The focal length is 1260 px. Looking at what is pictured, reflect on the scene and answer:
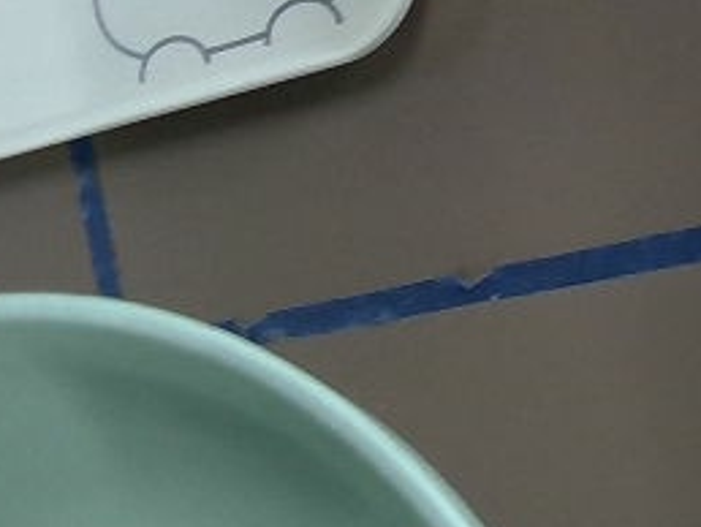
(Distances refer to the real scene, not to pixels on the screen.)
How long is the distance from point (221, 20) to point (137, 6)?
3.4 centimetres

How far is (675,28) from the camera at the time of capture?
33.8cm

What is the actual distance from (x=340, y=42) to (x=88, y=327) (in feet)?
0.721

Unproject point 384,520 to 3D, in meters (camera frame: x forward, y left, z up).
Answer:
(0.188, -0.005, -0.037)

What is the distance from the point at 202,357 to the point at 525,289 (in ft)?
0.646

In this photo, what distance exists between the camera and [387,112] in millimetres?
384

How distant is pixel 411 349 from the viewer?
0.387m

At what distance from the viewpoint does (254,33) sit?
402mm

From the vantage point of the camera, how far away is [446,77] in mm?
373

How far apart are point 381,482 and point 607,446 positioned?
0.620 ft

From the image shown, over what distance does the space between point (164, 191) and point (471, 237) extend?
112 mm

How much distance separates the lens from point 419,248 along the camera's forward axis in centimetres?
38.2

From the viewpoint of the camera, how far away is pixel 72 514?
0.655 feet

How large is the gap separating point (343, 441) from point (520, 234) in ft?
0.628

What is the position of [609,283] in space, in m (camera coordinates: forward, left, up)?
(0.354, -0.074, -0.006)

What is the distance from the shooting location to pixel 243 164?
1.346 feet

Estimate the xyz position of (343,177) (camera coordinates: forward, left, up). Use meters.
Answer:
(0.393, 0.002, 0.027)

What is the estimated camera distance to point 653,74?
0.342 meters
